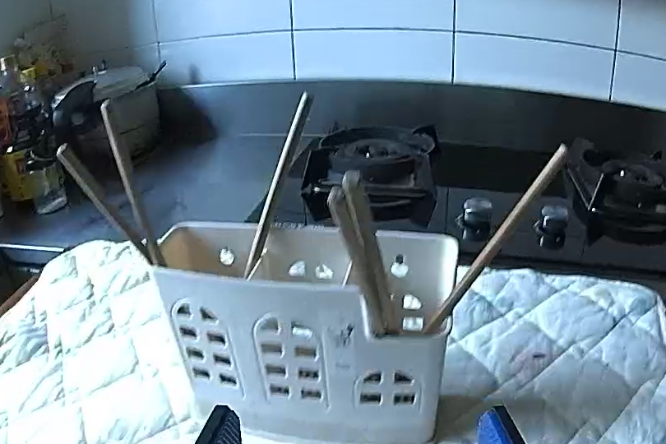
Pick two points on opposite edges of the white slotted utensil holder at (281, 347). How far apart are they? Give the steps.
True span ≈ 15.7 cm
Opposite edges: (295, 440), (307, 228)
Span in pixels = sqrt((307 - 295)^2 + (440 - 228)^2) = 212 px
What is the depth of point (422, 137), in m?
0.857
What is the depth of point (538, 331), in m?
0.464
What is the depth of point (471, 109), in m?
0.960
